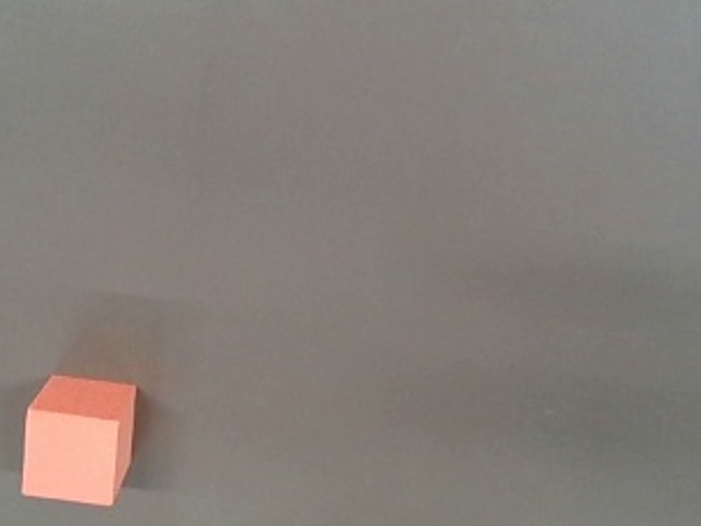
Question: To grasp the orange block, what opening width is needed?
Answer: 2.6 inches.

Question: What's the z-distance of the orange block from the camera?
Answer: 22.6 inches.

